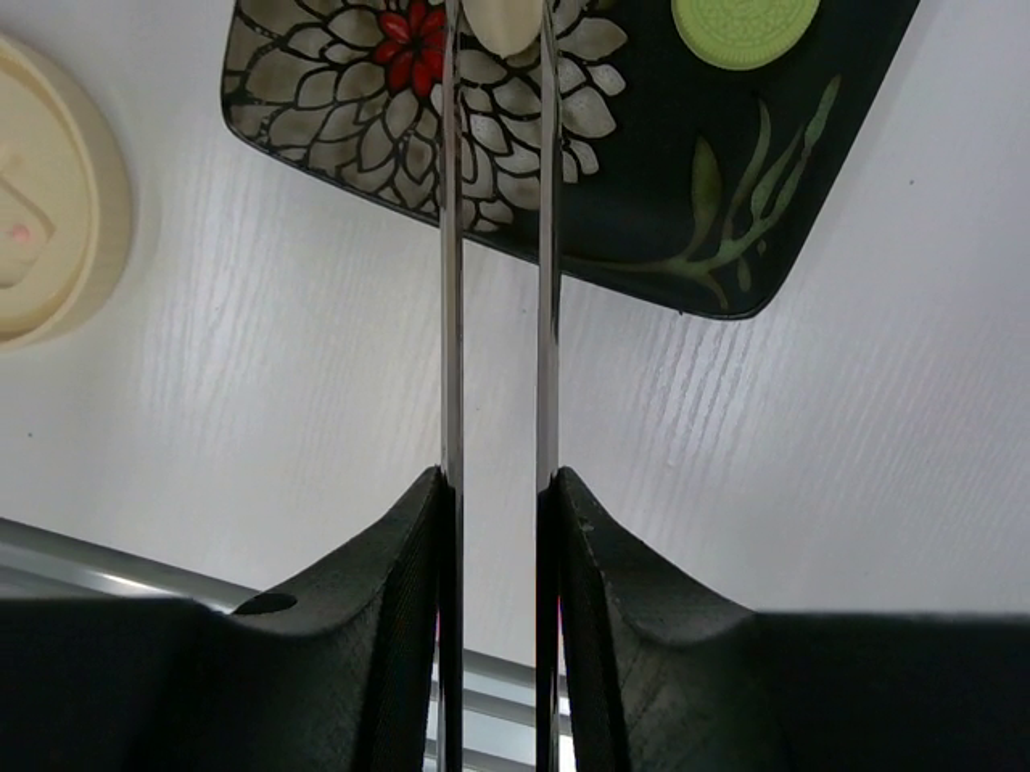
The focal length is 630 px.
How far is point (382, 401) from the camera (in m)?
0.246
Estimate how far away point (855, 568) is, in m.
0.251
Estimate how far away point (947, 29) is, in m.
0.206
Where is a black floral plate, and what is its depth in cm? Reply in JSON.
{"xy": [702, 168], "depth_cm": 20.9}
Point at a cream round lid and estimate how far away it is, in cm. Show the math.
Pixel: (66, 200)
Endpoints: (65, 76), (65, 330)
Span in pixels = 330 - 76 = 254 px
Real span ≈ 9.0 cm
Distance from the camera = focal length · real span / span in pixels = 630 · 9.0 / 254 = 22.3 cm
